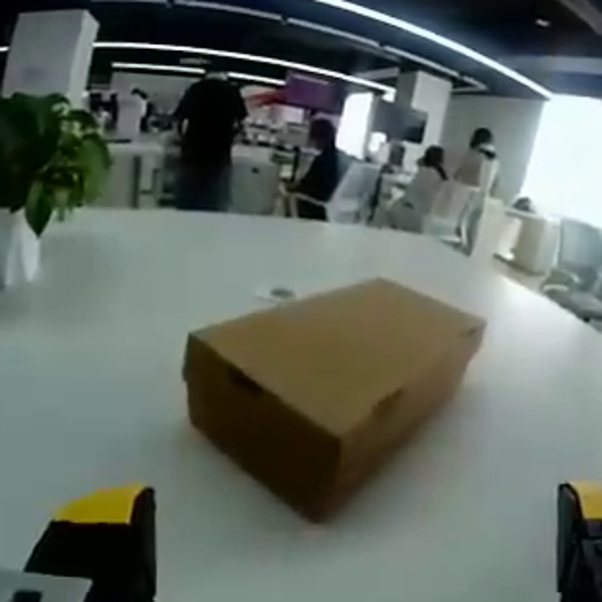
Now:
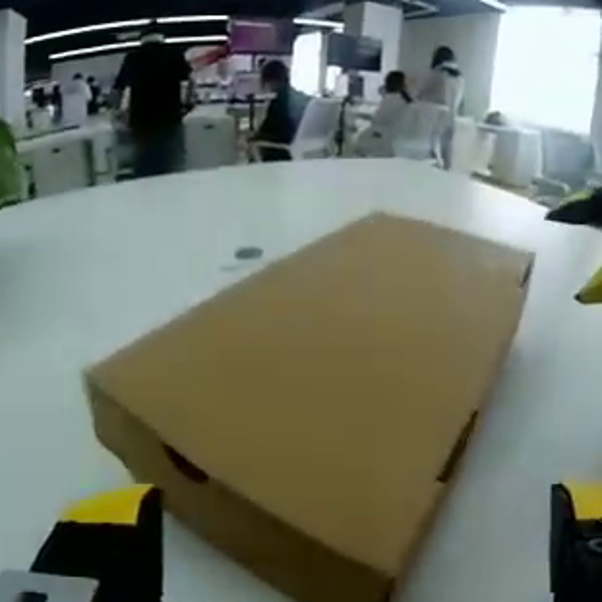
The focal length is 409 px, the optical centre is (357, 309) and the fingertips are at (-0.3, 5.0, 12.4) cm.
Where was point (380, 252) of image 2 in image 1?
[377, 304]
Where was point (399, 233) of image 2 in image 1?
[392, 294]
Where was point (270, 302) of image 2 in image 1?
[296, 325]
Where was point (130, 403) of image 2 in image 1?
[219, 348]
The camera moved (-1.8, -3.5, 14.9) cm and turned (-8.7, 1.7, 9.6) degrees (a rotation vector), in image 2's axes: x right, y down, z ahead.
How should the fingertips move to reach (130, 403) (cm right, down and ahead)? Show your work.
In image 1: (219, 348)
Lens distortion: too large to triangulate
Depth by eye ≈ 14.4 cm
Right of the camera ≈ -9.2 cm
Down from the camera ≈ 3.8 cm
From the fingertips = (right, down, depth) - fingertips = (-9.2, 3.8, 14.4) - (-0.3, 5.0, 12.4) = (-8.9, -1.2, 2.0) cm
Is that point where the fingertips would close? no
